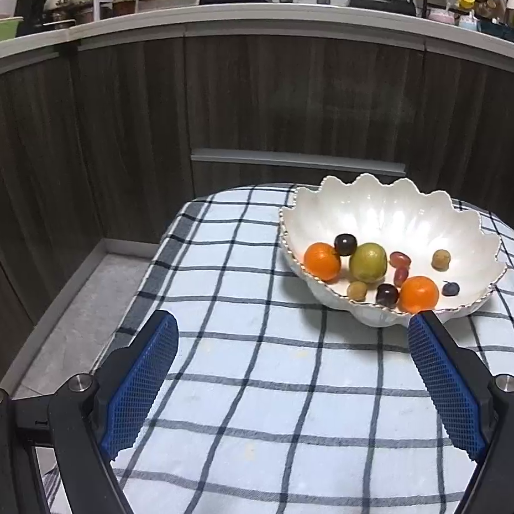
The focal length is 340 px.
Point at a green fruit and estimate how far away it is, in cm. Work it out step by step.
Location: (368, 262)
Opposite edges: (368, 242), (368, 282)
Size in the image = 282 − 242 = 40 px
Physical size ≈ 4.6 cm
Depth = focal length × physical size ÷ size in the image = 340 × 4.6 ÷ 40 = 39.1 cm
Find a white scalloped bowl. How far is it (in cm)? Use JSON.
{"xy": [399, 218], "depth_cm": 49.9}
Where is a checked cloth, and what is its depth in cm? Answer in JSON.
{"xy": [292, 440], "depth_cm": 23.6}
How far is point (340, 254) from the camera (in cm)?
38.3
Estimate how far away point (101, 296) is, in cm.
96.5
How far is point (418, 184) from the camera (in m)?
0.893
